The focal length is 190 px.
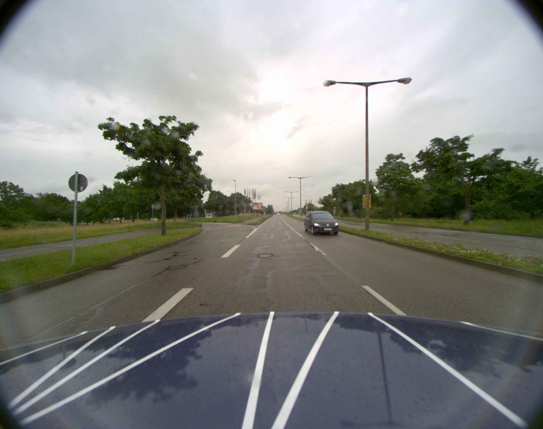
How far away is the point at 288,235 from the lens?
14.4 meters

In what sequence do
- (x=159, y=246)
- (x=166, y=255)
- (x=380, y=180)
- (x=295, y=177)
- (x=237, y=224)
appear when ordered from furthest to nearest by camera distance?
(x=295, y=177) > (x=237, y=224) > (x=380, y=180) > (x=159, y=246) > (x=166, y=255)

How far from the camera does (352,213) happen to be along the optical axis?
62.3 meters

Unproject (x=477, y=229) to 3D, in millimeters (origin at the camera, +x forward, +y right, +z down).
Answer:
(16597, 17799, 1079)

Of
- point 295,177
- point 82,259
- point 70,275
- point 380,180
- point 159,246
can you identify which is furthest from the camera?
point 295,177

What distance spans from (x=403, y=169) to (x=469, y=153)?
10.3 m

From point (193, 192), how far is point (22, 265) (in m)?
26.6

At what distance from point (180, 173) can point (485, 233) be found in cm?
2503

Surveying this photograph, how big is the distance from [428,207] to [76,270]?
6562 cm

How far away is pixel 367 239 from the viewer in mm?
10776

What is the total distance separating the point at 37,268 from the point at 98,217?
92.1 m

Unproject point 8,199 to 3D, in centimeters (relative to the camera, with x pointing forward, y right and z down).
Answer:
(5375, -7429, -487)

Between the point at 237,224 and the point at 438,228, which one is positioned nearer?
the point at 438,228

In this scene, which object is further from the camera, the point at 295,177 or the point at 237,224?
the point at 295,177

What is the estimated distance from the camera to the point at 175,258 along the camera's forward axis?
7.97 meters

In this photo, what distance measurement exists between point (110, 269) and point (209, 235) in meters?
9.83

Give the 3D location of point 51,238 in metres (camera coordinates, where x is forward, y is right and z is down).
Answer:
(12.63, -14.65, 1.42)

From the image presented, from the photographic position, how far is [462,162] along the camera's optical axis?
1689 cm

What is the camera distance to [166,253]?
925 cm

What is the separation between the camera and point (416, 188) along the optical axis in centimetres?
2648

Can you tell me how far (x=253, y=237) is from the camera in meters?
14.0

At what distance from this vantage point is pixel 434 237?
12.7 metres

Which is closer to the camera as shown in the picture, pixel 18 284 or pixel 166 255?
pixel 18 284
